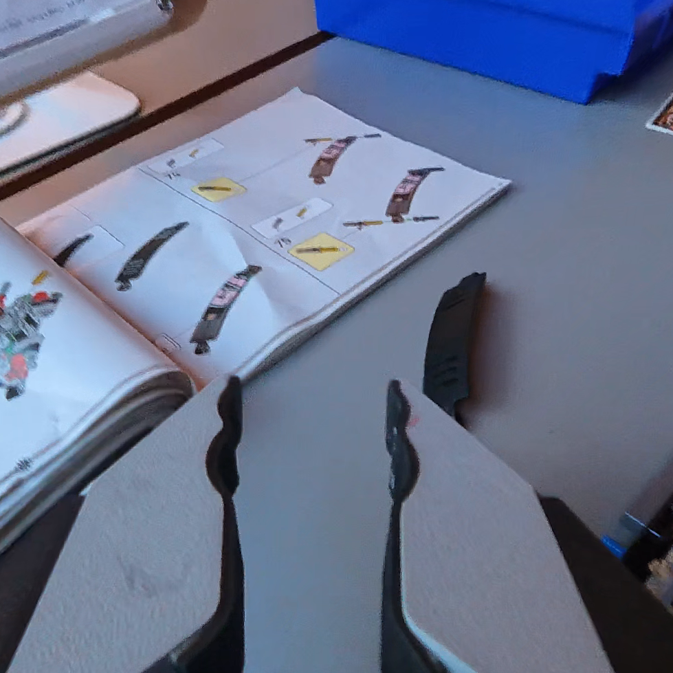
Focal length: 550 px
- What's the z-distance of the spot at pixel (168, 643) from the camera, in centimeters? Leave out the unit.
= 6.3
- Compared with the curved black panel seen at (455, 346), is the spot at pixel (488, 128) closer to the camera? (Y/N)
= N
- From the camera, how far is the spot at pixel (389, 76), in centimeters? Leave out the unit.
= 50.5
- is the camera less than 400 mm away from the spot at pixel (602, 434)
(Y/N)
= Y
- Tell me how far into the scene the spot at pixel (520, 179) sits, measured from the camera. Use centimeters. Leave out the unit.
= 39.0
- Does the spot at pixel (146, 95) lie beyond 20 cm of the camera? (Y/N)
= Y
